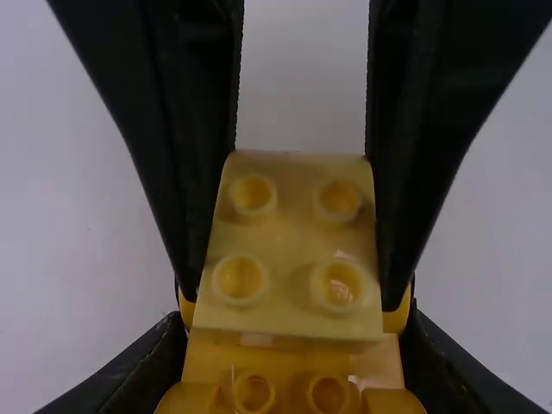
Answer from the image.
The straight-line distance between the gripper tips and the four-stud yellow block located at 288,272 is 3.8cm.
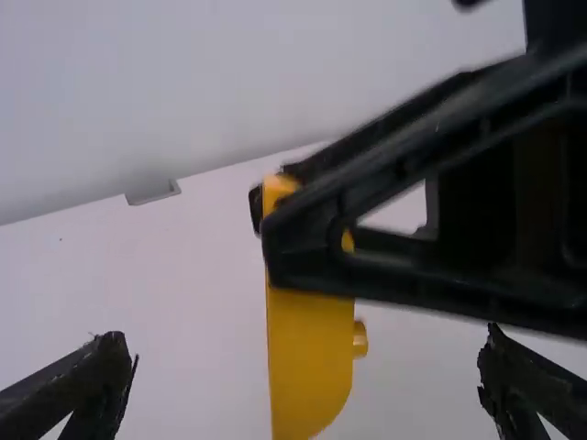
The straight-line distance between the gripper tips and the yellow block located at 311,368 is 0.7cm.
